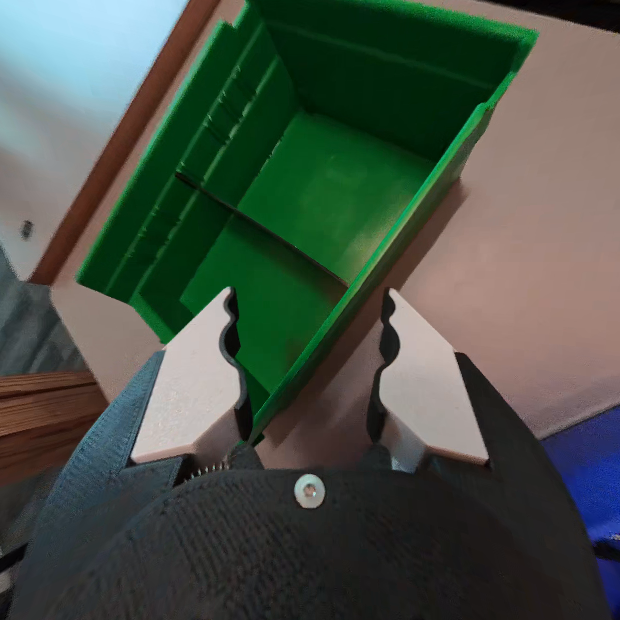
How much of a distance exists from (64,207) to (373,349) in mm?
497

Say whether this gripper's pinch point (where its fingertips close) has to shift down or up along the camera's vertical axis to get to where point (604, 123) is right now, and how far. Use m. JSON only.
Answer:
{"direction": "up", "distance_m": 0.120}

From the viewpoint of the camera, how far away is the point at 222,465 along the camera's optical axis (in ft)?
0.235

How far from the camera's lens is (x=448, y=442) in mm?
62

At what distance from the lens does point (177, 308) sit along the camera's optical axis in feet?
0.979

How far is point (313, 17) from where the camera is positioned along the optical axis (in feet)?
0.588

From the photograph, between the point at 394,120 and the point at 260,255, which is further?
the point at 260,255

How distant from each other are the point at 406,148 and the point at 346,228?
3.43 inches

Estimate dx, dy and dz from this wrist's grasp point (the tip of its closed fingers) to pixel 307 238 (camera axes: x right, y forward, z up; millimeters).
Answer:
(-3, 112, 58)

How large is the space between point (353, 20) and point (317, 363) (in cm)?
23.1

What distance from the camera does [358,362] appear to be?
0.235m

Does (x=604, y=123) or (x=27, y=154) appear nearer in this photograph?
(x=604, y=123)

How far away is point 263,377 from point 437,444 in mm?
223

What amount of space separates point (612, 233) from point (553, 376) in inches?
4.22

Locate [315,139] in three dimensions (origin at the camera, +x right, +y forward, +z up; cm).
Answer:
(0.5, 27.4, 17.9)

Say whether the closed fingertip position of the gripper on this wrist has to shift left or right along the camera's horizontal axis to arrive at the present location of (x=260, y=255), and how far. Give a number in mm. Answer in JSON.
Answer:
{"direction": "left", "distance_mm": 53}

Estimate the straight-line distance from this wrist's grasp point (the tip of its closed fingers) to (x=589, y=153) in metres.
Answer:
0.230

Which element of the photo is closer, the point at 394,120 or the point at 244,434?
the point at 244,434

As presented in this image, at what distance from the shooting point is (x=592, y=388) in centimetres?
17.7

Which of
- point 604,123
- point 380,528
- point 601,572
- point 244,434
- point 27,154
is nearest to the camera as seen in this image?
point 380,528

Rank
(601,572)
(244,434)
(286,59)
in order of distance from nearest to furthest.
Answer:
(244,434)
(601,572)
(286,59)

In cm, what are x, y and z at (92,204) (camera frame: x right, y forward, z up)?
(-33.7, 40.3, 16.3)

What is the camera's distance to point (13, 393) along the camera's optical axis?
1.889 feet

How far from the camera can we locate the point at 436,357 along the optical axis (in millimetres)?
86

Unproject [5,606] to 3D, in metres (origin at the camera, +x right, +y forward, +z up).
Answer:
(-0.514, 0.438, -0.500)

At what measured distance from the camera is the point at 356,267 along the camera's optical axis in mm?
244

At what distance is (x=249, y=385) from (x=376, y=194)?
0.220 m
